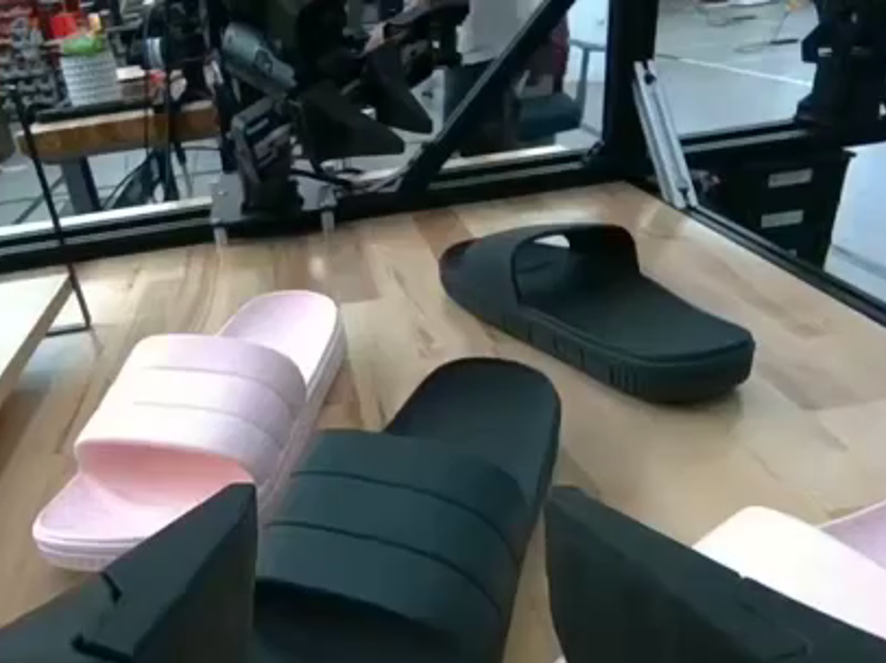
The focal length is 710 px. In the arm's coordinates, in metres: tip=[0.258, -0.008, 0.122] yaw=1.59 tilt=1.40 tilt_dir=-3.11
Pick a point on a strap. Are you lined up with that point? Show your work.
Strap: at (402, 461)
Going straight down, the gripper lands: below the image
Error right in the image ≈ 0.000 m
Error up in the image ≈ 0.128 m
Image right, in the arm's axes = (cos(yaw), sin(yaw)) = (cos(1.59), sin(1.59)) = (-0.019, 1.000)
Image up, in the arm's axes = (-sin(yaw), cos(yaw)) = (-1.000, -0.019)
Move = error right · image right + error up · image up = 0.000 · (-0.019, 1.000) + 0.128 · (-1.000, -0.019) = (-0.128, -0.002) m
Goal = tip + move = (0.258, -0.008) + (-0.128, -0.002) = (0.130, -0.010) m
Distance to move = √((-0.128)² + (-0.002)²) = 0.128 m
Lined up (within 0.02 m)? 0.128 ≥ 0.02, so no
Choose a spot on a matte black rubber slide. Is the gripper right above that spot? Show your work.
Matte black rubber slide: at (393, 541)
Going straight down, the gripper lands: below the image
Error right in the image ≈ -0.006 m
Error up in the image ≈ 0.096 m
Image right, in the arm's axes = (cos(yaw), sin(yaw)) = (cos(1.59), sin(1.59)) = (-0.019, 1.000)
Image up, in the arm's axes = (-sin(yaw), cos(yaw)) = (-1.000, -0.019)
Move = error right · image right + error up · image up = -0.006 · (-0.019, 1.000) + 0.096 · (-1.000, -0.019) = (-0.096, -0.008) m
Goal = tip + move = (0.258, -0.008) + (-0.096, -0.008) = (0.162, -0.016) m
Distance to move = √((-0.096)² + (-0.008)²) = 0.096 m
Lined up (within 0.02 m)? 0.096 ≥ 0.02, so no
